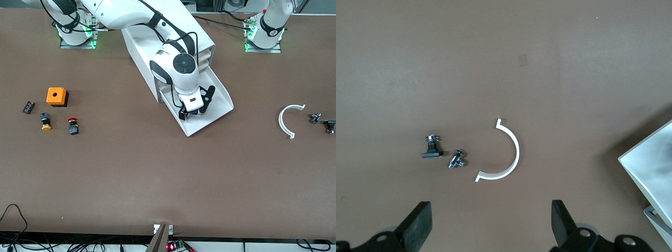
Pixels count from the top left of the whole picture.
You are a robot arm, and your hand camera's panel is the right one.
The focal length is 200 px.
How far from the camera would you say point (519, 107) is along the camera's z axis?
1.824 feet

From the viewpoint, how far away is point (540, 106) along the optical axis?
1.817 feet

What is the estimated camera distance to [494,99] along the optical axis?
55.4 centimetres

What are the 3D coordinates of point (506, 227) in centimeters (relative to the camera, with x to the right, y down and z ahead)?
(0.4, 30.8, 62.8)

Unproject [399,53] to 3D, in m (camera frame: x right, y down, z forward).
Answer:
(-0.284, -0.200, 0.539)

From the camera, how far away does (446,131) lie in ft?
1.888

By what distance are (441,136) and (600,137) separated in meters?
0.449

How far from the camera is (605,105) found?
54.8 cm

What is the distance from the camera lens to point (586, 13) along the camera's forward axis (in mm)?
506

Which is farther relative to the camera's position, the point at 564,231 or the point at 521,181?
the point at 521,181

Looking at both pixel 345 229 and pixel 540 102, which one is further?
pixel 345 229

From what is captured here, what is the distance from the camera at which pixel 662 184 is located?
575mm

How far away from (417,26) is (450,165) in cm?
38.2

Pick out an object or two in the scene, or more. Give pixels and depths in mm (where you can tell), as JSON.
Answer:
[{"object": "table", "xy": [493, 62], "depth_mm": 536}, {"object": "white half-ring", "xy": [517, 155]}]

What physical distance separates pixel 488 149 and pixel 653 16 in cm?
54.1

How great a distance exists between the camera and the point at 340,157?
60.1cm

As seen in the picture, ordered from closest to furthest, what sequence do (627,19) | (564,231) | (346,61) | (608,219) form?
(564,231) → (627,19) → (346,61) → (608,219)

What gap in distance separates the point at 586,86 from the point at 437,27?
41.8 centimetres
